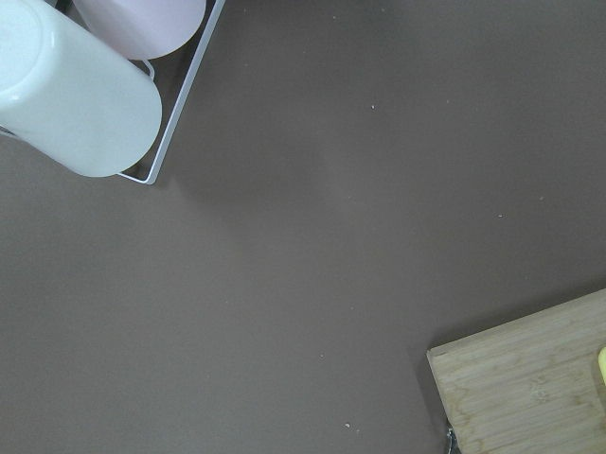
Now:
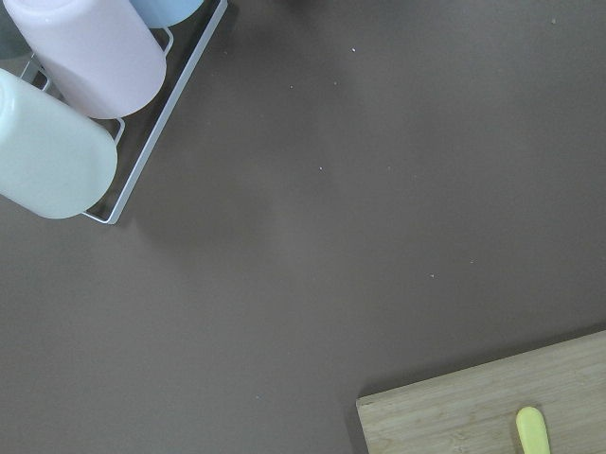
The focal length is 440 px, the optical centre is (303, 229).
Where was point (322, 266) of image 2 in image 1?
[381, 213]
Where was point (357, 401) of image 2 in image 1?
[428, 352]
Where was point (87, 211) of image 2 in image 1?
[123, 172]
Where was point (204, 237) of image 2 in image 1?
[251, 192]
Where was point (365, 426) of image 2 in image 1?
[440, 377]
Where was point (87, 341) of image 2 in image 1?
[137, 310]
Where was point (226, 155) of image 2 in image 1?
[268, 99]
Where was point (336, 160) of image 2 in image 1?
[390, 96]
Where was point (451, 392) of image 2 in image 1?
[528, 336]
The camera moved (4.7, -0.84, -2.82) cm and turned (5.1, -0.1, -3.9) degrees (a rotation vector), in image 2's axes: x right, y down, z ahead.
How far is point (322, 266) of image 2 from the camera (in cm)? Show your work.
Match in image 1: (381, 213)
Lens distortion: small
Without the rotation = (381, 213) rotated by (-5.1, 0.1, 3.9) degrees = (381, 258)
Disparity in x = 381 - 322 = 59 px
Pixels from centre = 381 - 303 = 78 px
Depth = (focal length * move right - pixels from centre * move ahead) / disparity = (440 * 4.7 - 78 * (-2.82)) / 59 = (2068 - (-219.96)) / 59 = 2287.96 / 59 = 38.8 cm
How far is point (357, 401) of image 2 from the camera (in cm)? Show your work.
Match in image 1: (428, 352)
Lens distortion: small
Without the rotation = (428, 352) rotated by (-5.1, 0.1, 3.9) degrees = (422, 404)
Disparity in x = 422 - 357 = 65 px
Pixels from centre = 422 - 303 = 119 px
Depth = (focal length * move right - pixels from centre * move ahead) / disparity = (440 * 4.7 - 119 * (-2.82)) / 65 = (2068 - (-335.58)) / 65 = 2403.58 / 65 = 37.0 cm
